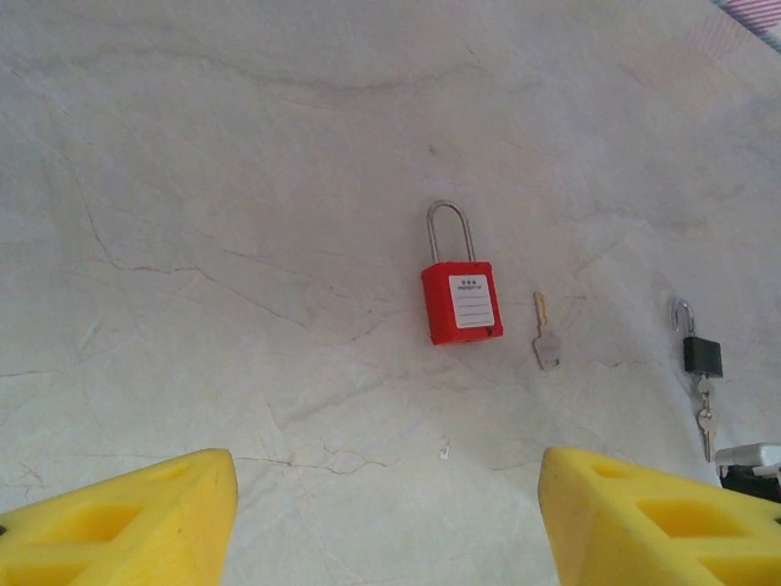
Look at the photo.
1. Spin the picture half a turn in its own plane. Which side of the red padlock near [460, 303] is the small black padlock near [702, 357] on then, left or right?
Left.
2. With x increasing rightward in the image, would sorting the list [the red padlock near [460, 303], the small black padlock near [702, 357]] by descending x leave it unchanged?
No.
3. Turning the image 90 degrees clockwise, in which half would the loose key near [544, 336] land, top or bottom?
Bottom.
